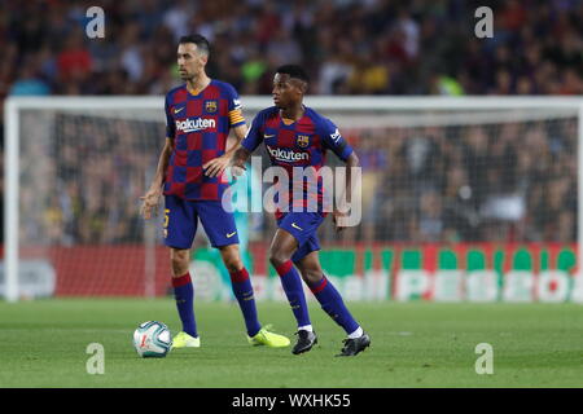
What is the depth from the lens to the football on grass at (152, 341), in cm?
1834.4
